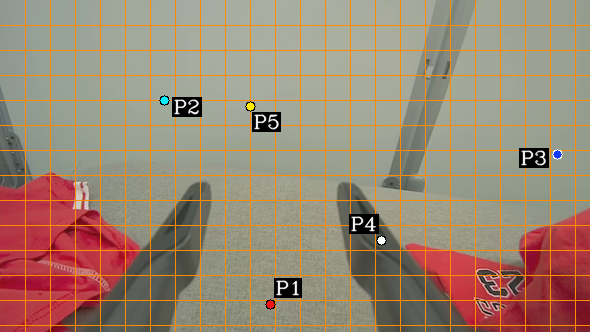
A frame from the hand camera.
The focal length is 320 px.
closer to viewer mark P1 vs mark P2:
Mark P1.
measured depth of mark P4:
83 millimetres.
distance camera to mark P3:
735 millimetres.
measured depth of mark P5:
705 millimetres.
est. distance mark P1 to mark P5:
523 millimetres.
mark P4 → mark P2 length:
722 millimetres.
